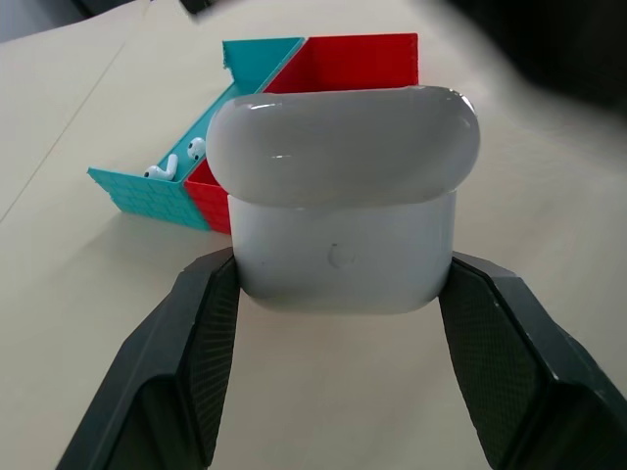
(1) What's farther from the viewpoint: the point at (517, 334) or the point at (368, 455)?
Solution: the point at (368, 455)
(2) What's farther from the viewpoint: the point at (245, 264) or the point at (183, 437)?
Solution: the point at (245, 264)
(3) What's farther from the viewpoint: the point at (447, 304) or the point at (124, 189)?
Solution: the point at (124, 189)
(4) What's the camera's distance to the white case at pixel (345, 207)? A rough figure will do. Say it as you would aloud.
Solution: eight centimetres
(5) What is the depth value of the point at (452, 207)? A rough figure will do. Say it as you would aloud.
Solution: eight centimetres
